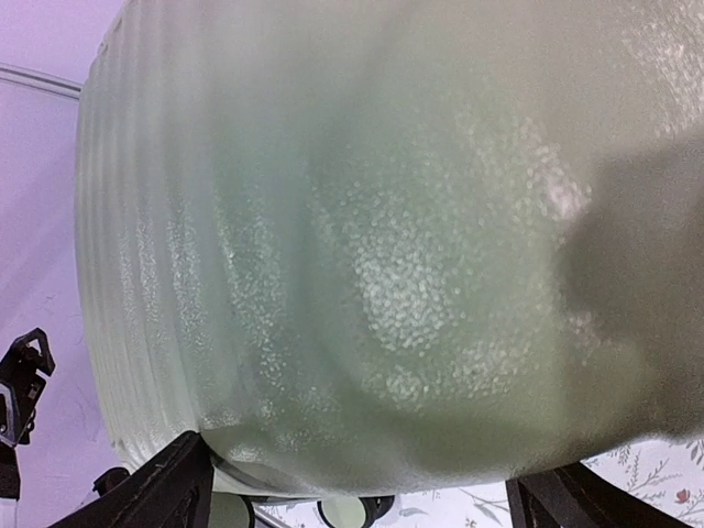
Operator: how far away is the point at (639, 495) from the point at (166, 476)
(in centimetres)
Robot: approx. 28.9 centimetres
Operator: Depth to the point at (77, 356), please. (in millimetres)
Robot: approx. 625 millimetres
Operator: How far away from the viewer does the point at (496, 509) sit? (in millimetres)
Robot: approx. 238 millimetres
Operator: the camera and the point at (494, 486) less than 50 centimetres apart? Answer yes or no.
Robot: yes
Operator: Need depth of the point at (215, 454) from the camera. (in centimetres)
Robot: approx. 9.4 centimetres
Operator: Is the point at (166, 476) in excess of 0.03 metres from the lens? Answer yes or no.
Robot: yes
